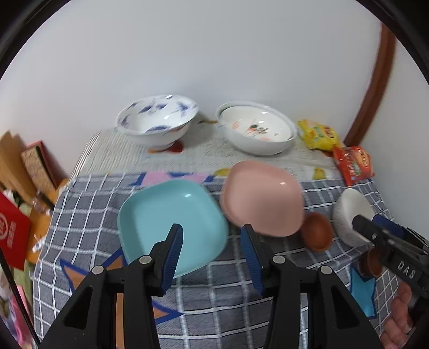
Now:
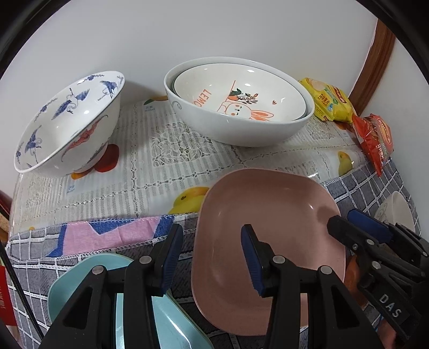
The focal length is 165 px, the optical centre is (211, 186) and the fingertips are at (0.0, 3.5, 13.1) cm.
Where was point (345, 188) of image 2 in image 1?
[314, 186]
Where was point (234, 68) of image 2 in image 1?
[254, 110]
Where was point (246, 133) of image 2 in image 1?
[255, 145]
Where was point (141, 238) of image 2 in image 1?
[196, 181]
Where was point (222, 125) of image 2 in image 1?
[244, 140]
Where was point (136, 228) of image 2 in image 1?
[194, 177]
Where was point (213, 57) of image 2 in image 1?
[244, 102]
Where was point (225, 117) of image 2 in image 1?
[246, 137]
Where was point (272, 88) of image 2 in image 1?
[275, 125]
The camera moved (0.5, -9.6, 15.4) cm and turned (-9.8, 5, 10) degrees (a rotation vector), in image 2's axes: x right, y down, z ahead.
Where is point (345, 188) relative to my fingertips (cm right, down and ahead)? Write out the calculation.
Same point in image 1: (314, 186)
Lens distortion: too large to triangulate
Estimated depth ≈ 18.0 cm
Right of the camera ≈ 19.2 cm
Down from the camera ≈ 0.3 cm
Offset = (right, down, depth) - fingertips = (19.2, 0.3, 18.0) - (0.0, 3.5, 13.1) = (19.2, -3.2, 4.9) cm
Is that point where the fingertips would close? no
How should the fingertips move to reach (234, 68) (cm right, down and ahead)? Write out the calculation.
Same point in image 1: (254, 110)
Lens distortion: too large to triangulate
Estimated depth ≈ 22.7 cm
Right of the camera ≈ 3.9 cm
Down from the camera ≈ -20.3 cm
Offset = (right, down, depth) - fingertips = (3.9, -20.3, 22.7) - (0.0, 3.5, 13.1) = (3.9, -23.8, 9.6) cm
Is that point where the fingertips would close? no
